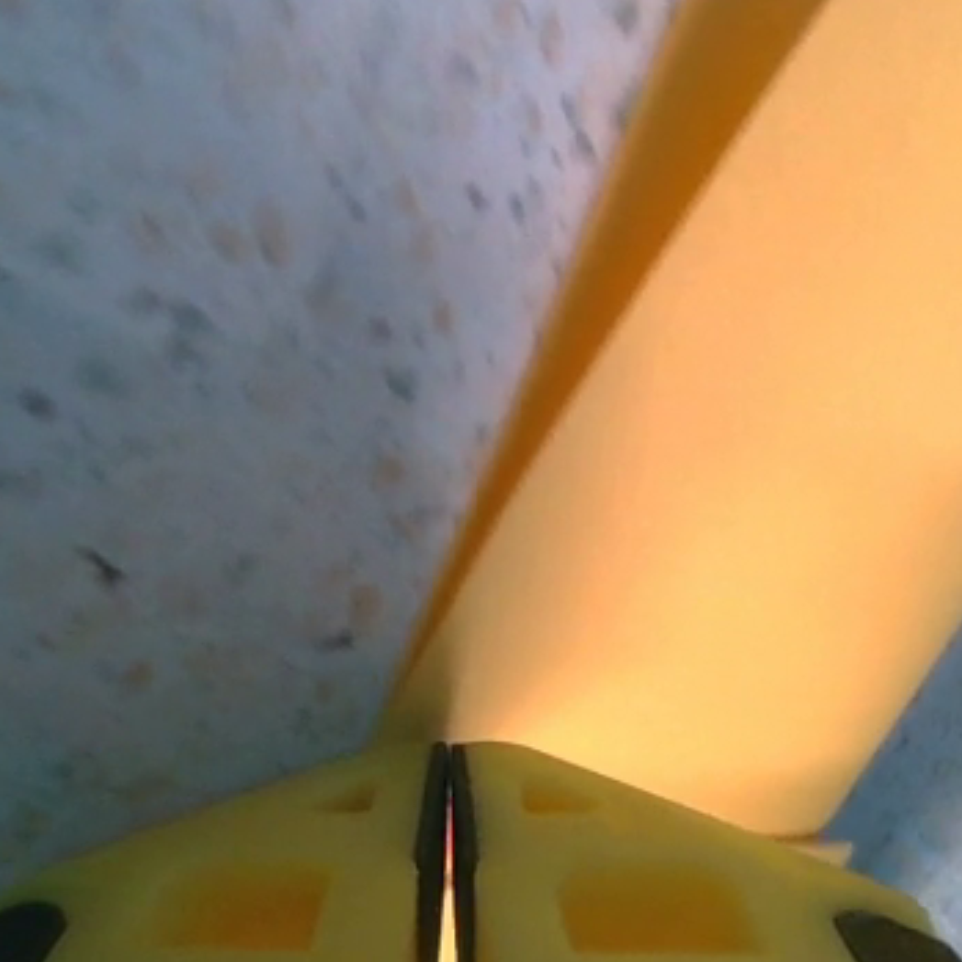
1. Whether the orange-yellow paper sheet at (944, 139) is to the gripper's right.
Yes.
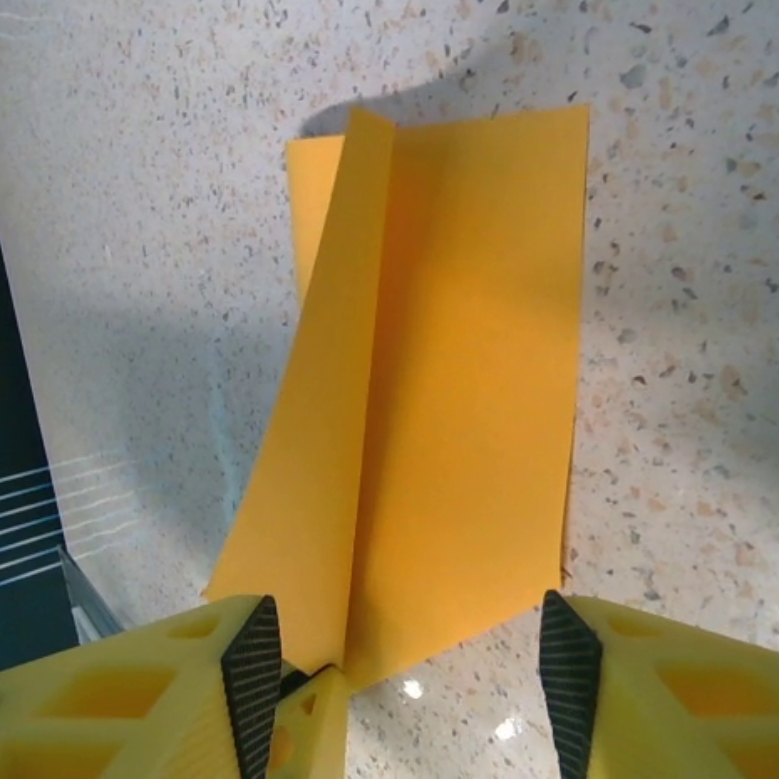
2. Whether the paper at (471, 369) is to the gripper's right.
Yes.
